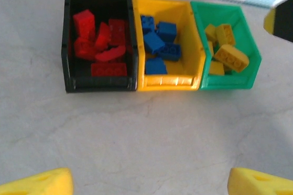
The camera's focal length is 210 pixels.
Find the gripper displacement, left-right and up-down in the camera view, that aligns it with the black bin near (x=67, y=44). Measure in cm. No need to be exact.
left: 13, then up: 1
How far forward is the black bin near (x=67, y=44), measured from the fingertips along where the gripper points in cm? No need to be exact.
26
